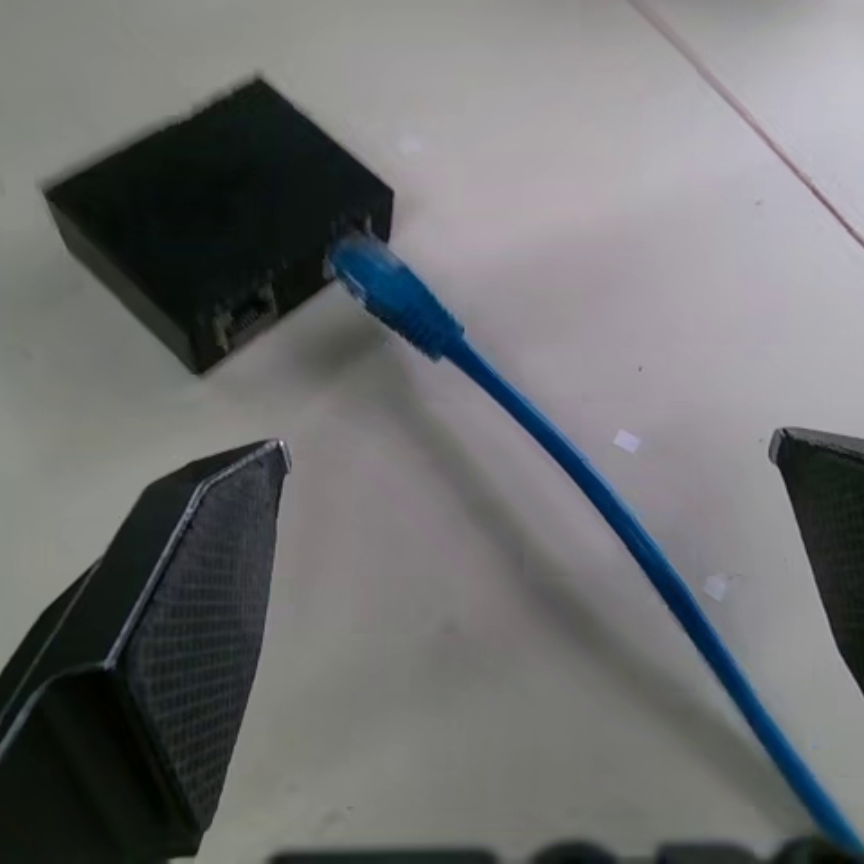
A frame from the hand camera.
What would you say the width of the small black box is?
Answer: 6.3 centimeters
The small black box — depth?
Answer: 16.0 centimeters
